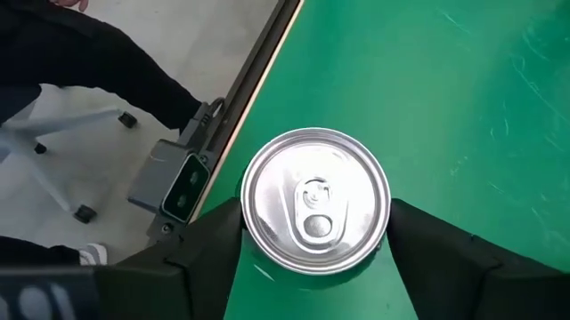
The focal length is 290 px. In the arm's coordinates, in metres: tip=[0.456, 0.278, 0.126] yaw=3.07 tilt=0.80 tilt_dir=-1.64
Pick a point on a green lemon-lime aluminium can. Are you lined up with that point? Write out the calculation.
Green lemon-lime aluminium can: pixel (315, 197)
Where the gripper would land, going straight down: (317, 210)
Offset right in the image: about 0.000 m
Offset up in the image: about 0.002 m
Image right, in the arm's axes = (cos(yaw), sin(yaw)) = (cos(3.07), sin(3.07)) = (-0.997, 0.072)
Image up, in the arm's axes = (-sin(yaw), cos(yaw)) = (-0.072, -0.997)
Move = offset right * image right + offset up * image up = 0.000 * (-0.997, 0.072) + 0.002 * (-0.072, -0.997) = (0.000, -0.002) m
New position = tip + move = (0.456, 0.278) + (0.000, -0.002) = (0.456, 0.276) m
Distance to move = sqrt(0.000^2 + (-0.002)^2) = 0.002 m
Lined up (within 0.02 m)? 0.002 < 0.02, so yes
